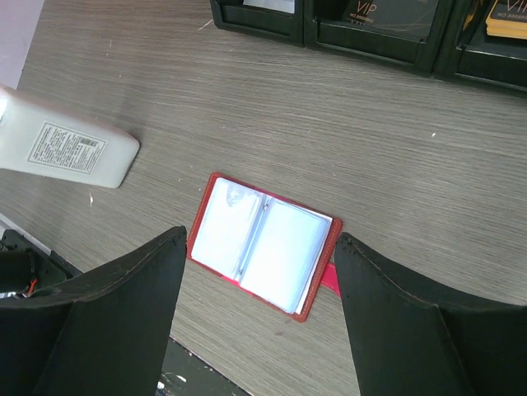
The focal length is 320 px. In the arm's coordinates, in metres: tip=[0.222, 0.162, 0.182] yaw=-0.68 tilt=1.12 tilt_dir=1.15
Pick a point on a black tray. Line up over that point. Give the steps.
Black tray: pixel (231, 16)
Going straight down, the gripper lands at: (346, 248)
Error right in the picture: about -0.101 m
Error up in the picture: about 0.242 m
Picture right, in the arm's axes = (cos(yaw), sin(yaw)) = (cos(-0.68), sin(-0.68)) = (0.778, -0.629)
Picture up, in the arm's axes = (-sin(yaw), cos(yaw)) = (0.629, 0.778)
Move = error right * picture right + error up * picture up = -0.101 * (0.778, -0.629) + 0.242 * (0.629, 0.778) = (0.074, 0.252) m
Goal = tip + move = (0.222, 0.162) + (0.074, 0.252) = (0.296, 0.414) m
Distance to move = sqrt(0.074^2 + 0.252^2) = 0.263 m
Lined up before moving (within 0.02 m)? 0.263 >= 0.02, so no
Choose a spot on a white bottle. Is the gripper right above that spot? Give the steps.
White bottle: pixel (48, 140)
Going straight down, the gripper lands at: (346, 248)
Error right in the picture: about -0.279 m
Error up in the picture: about 0.108 m
Picture right, in the arm's axes = (cos(yaw), sin(yaw)) = (cos(-0.68), sin(-0.68)) = (0.778, -0.629)
Picture up, in the arm's axes = (-sin(yaw), cos(yaw)) = (0.629, 0.778)
Move = error right * picture right + error up * picture up = -0.279 * (0.778, -0.629) + 0.108 * (0.629, 0.778) = (-0.149, 0.260) m
Goal = tip + move = (0.222, 0.162) + (-0.149, 0.260) = (0.073, 0.422) m
Distance to move = sqrt((-0.149)^2 + 0.260^2) = 0.300 m
Lined up (within 0.02 m)? 0.300 >= 0.02, so no
